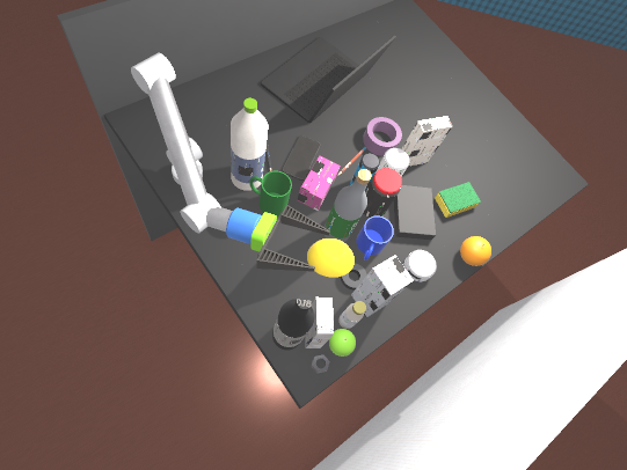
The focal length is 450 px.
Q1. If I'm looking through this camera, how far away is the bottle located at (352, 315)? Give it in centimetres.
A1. about 106 cm

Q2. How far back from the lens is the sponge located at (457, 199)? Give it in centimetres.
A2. about 133 cm

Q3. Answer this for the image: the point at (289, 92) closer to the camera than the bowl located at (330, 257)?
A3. no

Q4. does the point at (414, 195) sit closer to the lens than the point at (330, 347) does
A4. no

